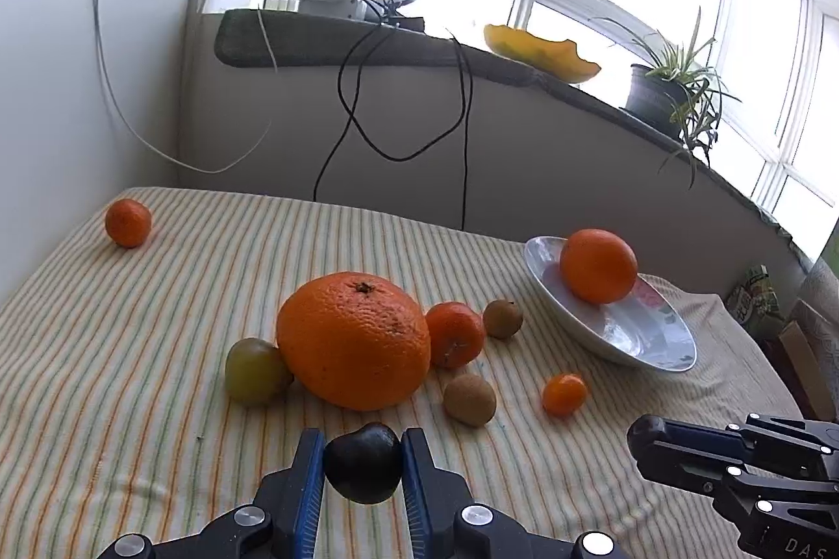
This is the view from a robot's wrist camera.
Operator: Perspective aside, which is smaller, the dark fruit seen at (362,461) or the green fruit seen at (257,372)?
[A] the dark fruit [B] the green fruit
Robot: [A]
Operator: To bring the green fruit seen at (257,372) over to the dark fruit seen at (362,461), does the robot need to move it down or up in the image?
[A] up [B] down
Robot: [B]
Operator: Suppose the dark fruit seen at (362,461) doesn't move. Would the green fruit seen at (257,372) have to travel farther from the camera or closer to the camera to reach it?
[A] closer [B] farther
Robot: [A]
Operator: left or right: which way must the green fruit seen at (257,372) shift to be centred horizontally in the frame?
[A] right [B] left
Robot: [A]
